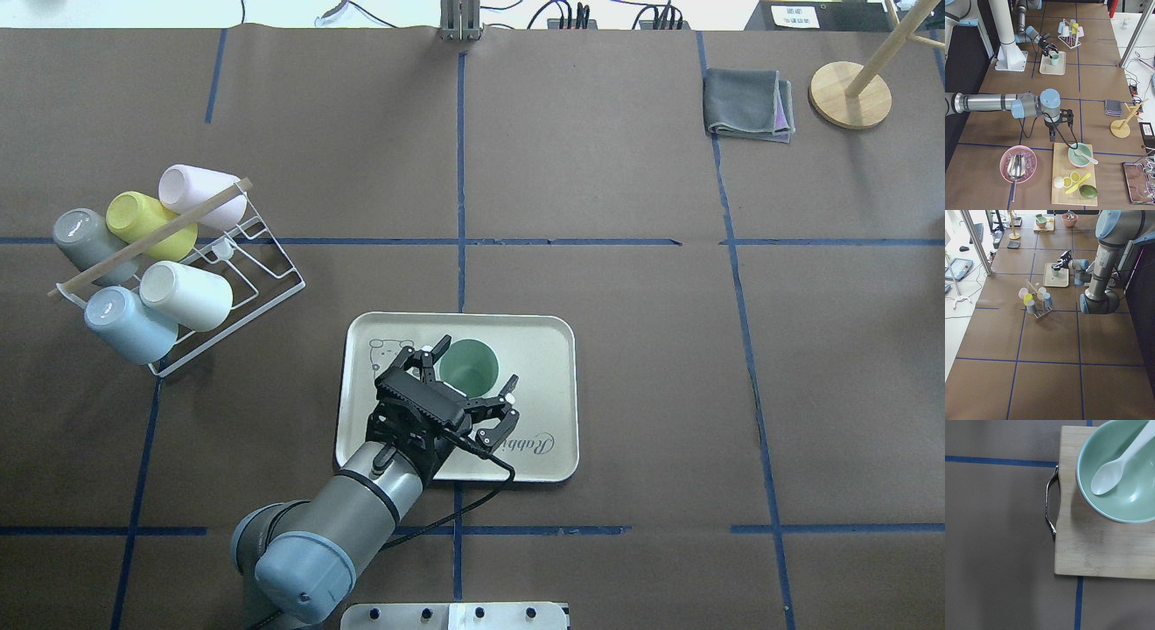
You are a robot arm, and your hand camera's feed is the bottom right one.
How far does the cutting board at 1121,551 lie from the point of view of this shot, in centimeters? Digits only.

32

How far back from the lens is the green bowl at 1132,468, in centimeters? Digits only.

30

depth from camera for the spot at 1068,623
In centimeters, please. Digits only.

33

